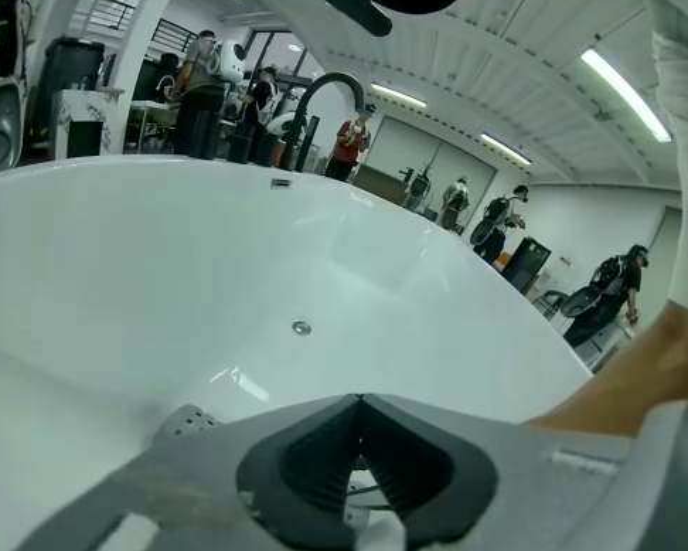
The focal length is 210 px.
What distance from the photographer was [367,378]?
61.5 centimetres

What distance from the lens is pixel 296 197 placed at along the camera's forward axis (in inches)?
25.65

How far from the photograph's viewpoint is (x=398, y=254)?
43.95 inches

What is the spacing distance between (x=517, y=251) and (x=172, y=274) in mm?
3766

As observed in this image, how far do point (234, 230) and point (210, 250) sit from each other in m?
0.074

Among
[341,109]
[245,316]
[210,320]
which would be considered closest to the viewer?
[210,320]

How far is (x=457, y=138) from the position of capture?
13.944 feet

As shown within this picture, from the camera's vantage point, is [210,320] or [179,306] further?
[210,320]

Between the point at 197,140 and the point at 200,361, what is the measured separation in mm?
441

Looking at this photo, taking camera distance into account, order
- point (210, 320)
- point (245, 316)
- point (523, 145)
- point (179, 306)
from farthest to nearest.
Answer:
point (523, 145) > point (245, 316) > point (210, 320) > point (179, 306)

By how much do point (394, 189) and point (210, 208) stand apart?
165.6 cm

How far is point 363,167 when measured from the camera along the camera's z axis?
1.728m

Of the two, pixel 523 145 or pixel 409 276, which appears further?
pixel 523 145

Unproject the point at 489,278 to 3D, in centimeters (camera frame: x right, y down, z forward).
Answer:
(42.3, 0.5, 55.0)

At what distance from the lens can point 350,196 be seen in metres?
1.109

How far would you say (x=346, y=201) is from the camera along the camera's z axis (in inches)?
43.50

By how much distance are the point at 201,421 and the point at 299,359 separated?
0.309m

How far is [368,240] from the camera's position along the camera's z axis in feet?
3.689

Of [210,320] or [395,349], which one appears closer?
[210,320]

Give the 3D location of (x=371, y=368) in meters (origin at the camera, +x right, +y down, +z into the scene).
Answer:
(0.089, 0.305, 0.655)

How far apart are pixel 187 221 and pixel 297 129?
1.277 feet

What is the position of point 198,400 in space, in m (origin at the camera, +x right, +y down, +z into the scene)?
(-0.315, 0.265, 0.371)

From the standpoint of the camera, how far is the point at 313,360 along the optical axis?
0.606 metres
